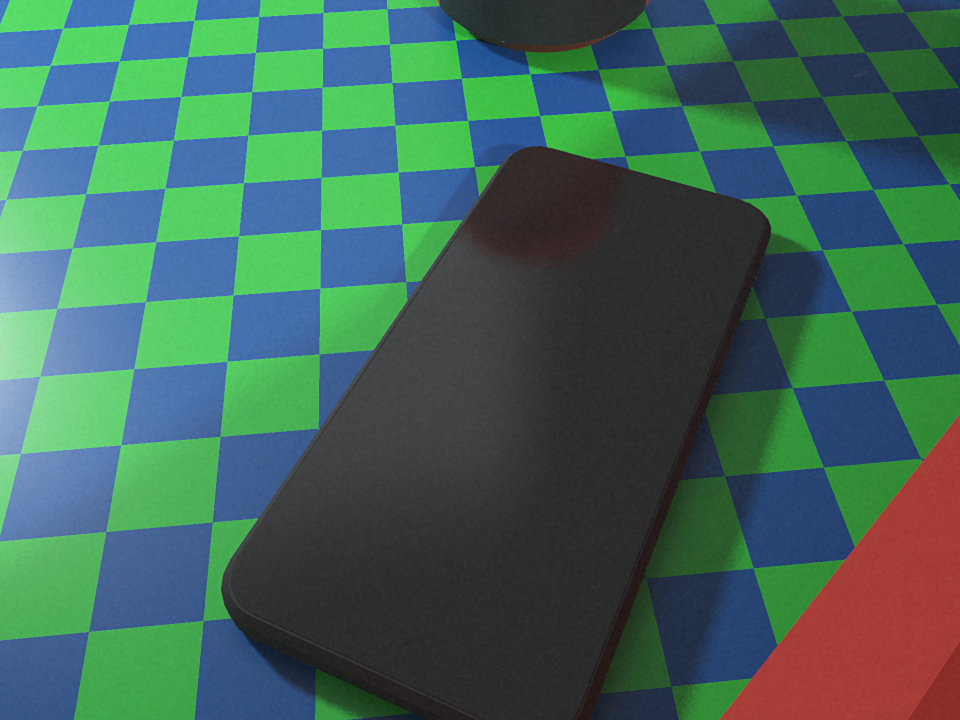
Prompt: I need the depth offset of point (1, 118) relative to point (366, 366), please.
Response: 69 millimetres

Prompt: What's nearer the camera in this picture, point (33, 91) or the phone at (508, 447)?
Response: the phone at (508, 447)

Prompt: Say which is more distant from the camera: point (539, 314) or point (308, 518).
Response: point (539, 314)

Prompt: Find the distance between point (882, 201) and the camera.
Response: 240 millimetres

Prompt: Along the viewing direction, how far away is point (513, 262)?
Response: 215 millimetres

